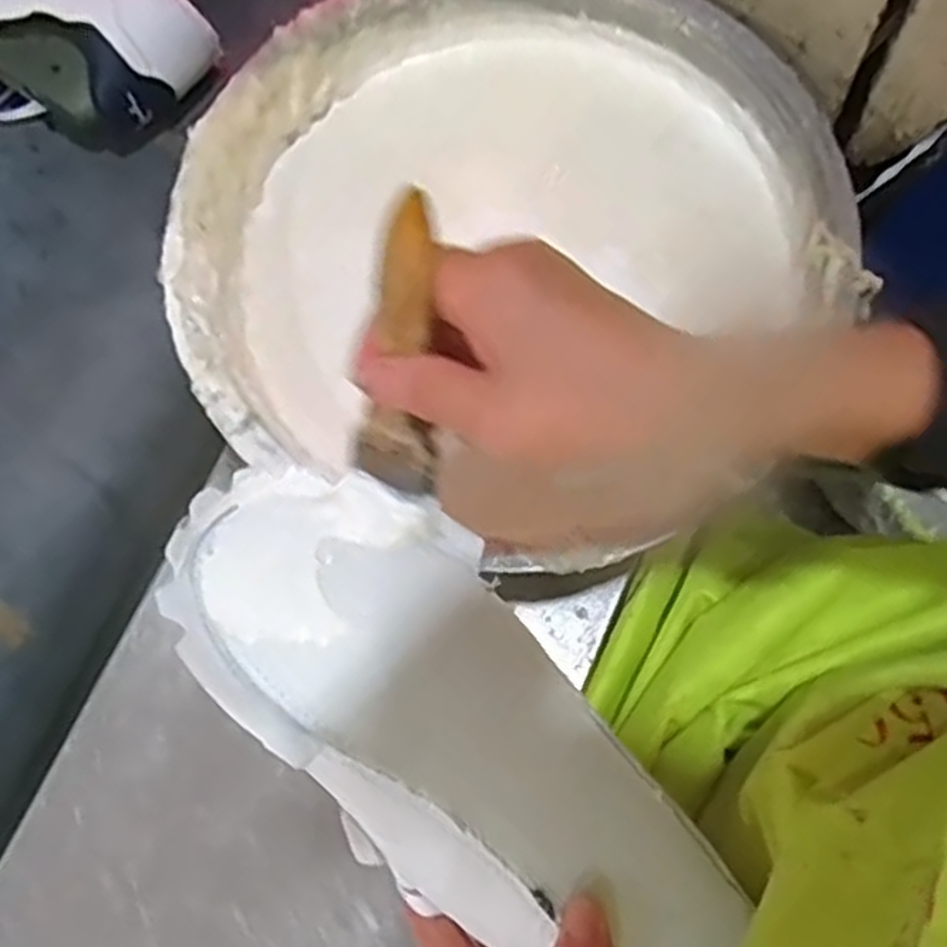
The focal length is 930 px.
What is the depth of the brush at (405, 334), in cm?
31.9
